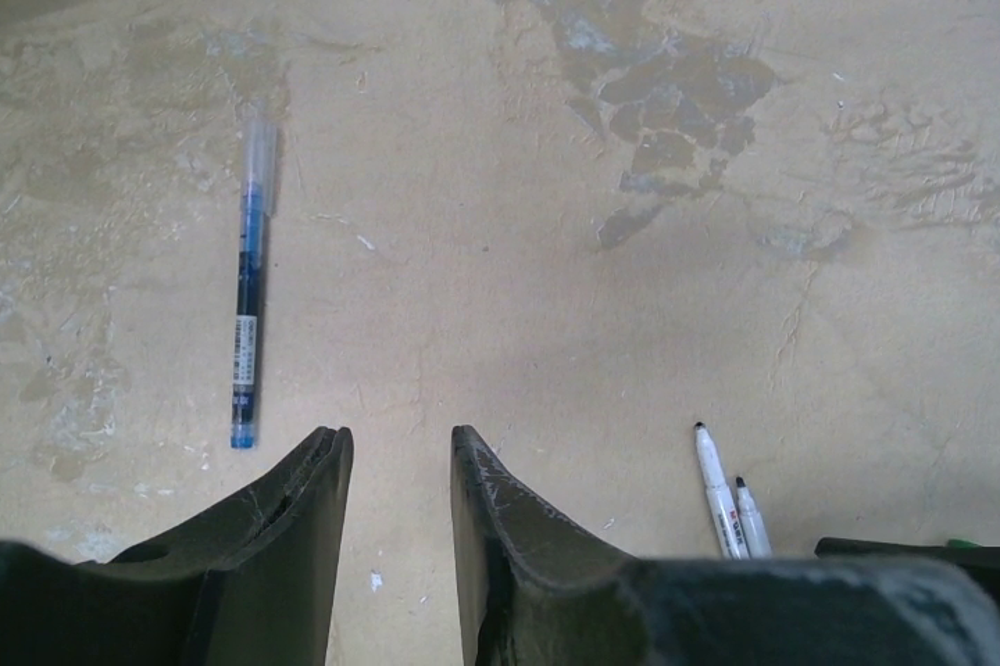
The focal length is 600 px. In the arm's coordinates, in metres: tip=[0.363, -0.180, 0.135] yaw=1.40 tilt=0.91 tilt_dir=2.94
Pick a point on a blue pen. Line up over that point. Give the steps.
Blue pen: pixel (259, 132)
Going straight down, the gripper lands at: (403, 411)
Gap right in the image ≈ -0.065 m
Gap up in the image ≈ 0.125 m
Image right, in the arm's axes = (cos(yaw), sin(yaw)) = (cos(1.40), sin(1.40)) = (0.170, 0.985)
Image up, in the arm's axes = (-sin(yaw), cos(yaw)) = (-0.985, 0.170)
Move = gap right × image right + gap up × image up = -0.065 × (0.170, 0.985) + 0.125 × (-0.985, 0.170) = (-0.134, -0.043) m
New position = tip + move = (0.363, -0.180) + (-0.134, -0.043) = (0.229, -0.223) m
Length of the move = √((-0.134)² + (-0.043)²) = 0.141 m
Lined up before the move (within 0.02 m)? 0.141 ≥ 0.02, so no
